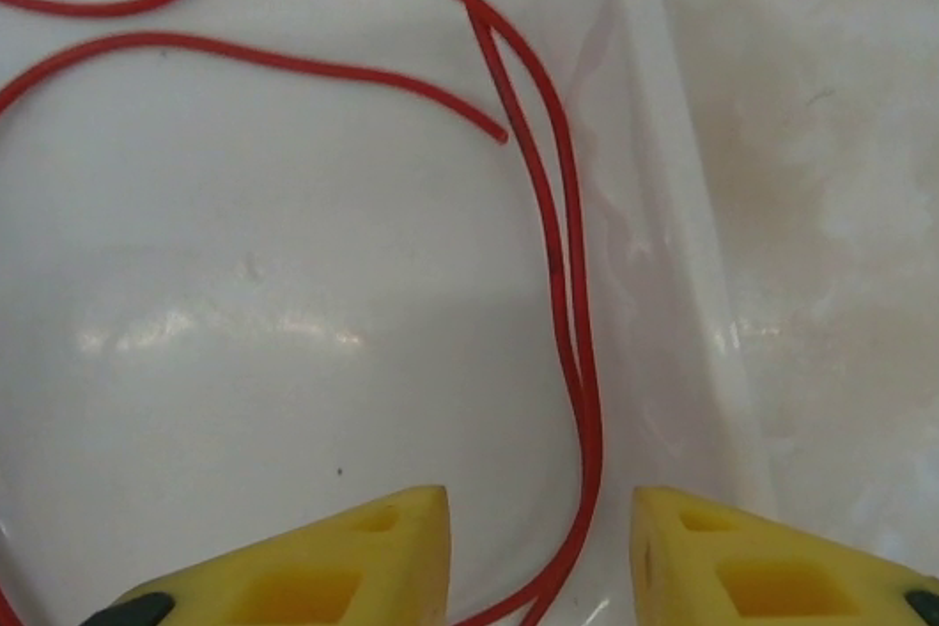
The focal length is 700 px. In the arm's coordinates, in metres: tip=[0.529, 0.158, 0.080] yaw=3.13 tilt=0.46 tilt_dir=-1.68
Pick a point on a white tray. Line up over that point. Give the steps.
White tray: pixel (259, 313)
Going straight down, the gripper lands at: (525, 417)
Gap right in the picture ≈ -0.058 m
Gap up in the picture ≈ 0.024 m
Picture right, in the arm's axes = (cos(yaw), sin(yaw)) = (cos(3.13), sin(3.13)) = (-1.000, 0.012)
Picture up, in the arm's axes = (-sin(yaw), cos(yaw)) = (-0.012, -1.000)
Move = gap right * picture right + gap up * picture up = -0.058 * (-1.000, 0.012) + 0.024 * (-0.012, -1.000) = (0.058, -0.025) m
Target = tip + move = (0.529, 0.158) + (0.058, -0.025) = (0.587, 0.133) m
Distance to move = sqrt(0.058^2 + (-0.025)^2) = 0.063 m
Lined up to begin with (within 0.02 m)? 0.063 >= 0.02, so no
